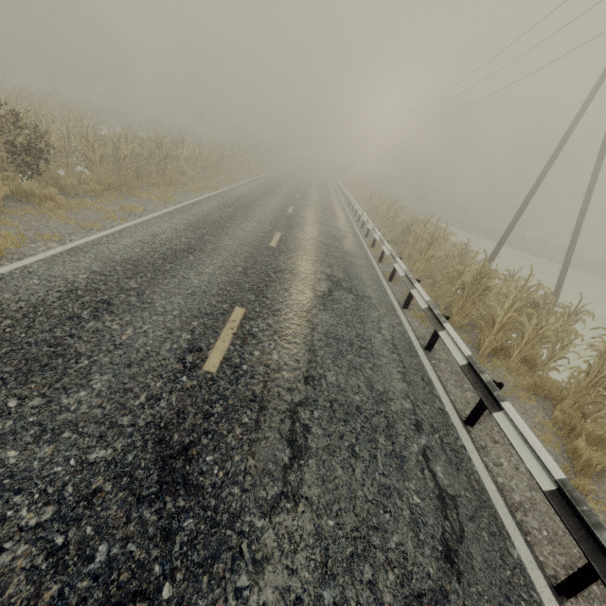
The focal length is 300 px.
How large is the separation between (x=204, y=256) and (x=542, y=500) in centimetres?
719

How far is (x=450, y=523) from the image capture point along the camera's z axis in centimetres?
302

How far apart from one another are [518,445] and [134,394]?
4.31 meters

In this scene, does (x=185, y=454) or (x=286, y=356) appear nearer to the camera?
(x=185, y=454)

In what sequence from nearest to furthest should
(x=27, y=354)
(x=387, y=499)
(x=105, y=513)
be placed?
1. (x=105, y=513)
2. (x=387, y=499)
3. (x=27, y=354)

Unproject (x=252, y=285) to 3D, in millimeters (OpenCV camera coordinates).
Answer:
(-1059, -366, 6336)

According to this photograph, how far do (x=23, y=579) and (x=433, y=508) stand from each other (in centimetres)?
332

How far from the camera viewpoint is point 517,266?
1070 inches

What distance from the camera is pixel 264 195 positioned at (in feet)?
55.3

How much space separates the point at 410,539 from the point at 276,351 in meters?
2.69

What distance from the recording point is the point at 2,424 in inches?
103

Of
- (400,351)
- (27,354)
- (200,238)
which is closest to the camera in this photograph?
(27,354)

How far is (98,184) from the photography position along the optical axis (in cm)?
998

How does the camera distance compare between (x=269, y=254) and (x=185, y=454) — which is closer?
(x=185, y=454)

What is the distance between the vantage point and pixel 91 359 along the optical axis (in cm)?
350

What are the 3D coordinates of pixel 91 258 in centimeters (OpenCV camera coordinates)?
(-395, -82, 566)

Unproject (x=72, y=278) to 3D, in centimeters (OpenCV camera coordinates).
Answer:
(-373, -39, 490)

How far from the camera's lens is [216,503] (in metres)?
2.53

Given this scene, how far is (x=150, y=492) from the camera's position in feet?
8.05

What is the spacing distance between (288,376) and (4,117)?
10.0 metres

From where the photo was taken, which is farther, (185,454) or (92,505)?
(185,454)
